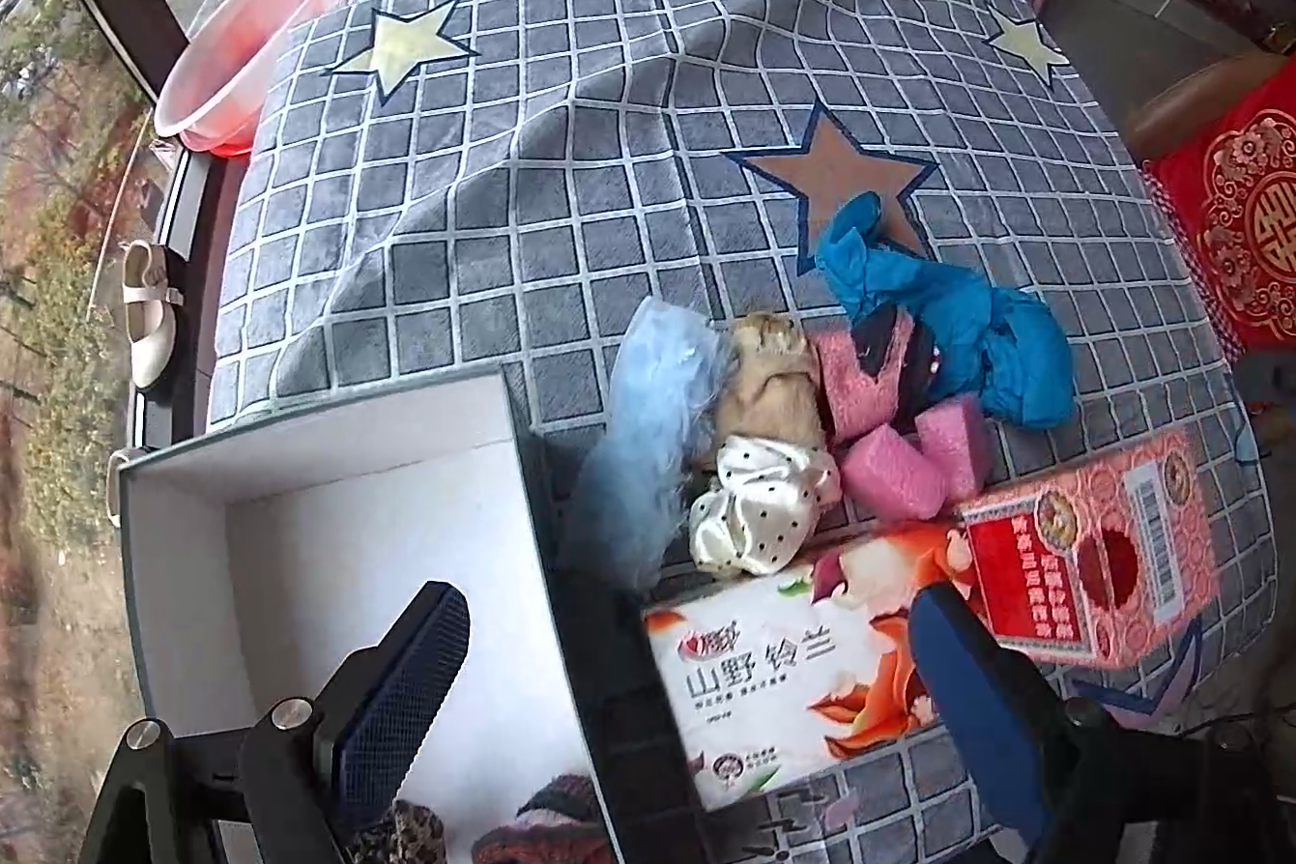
Input: Horizontally speaking, is the tissue pack between the leopard scrunchie located at 408,856 and the right edge of the image? Format: JSON
Output: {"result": "yes"}
Input: If the picture were flipped upside down, would the white dotted scrunchie located at 765,513 be below the tissue pack? Format: JSON
Output: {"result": "yes"}
Input: Which border of the image, left or right, is nearer to the white open box located at 335,484? Format: JSON
Output: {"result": "left"}
Input: Cutting the photo along a vertical line between the leopard scrunchie located at 408,856 and the white dotted scrunchie located at 765,513, which half, right or left, would the leopard scrunchie located at 408,856 end up in? Format: JSON
Output: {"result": "left"}
Input: With sorted(objs, key=lambda o: -o.x), would the pink-red carton located at 1089,552 appear after or before a detection at the image's centre column? Format: JSON
Output: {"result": "before"}
Input: Would taping a card over the right half of the image leave the pink-red carton located at 1089,552 mostly uncovered? Format: JSON
Output: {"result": "no"}
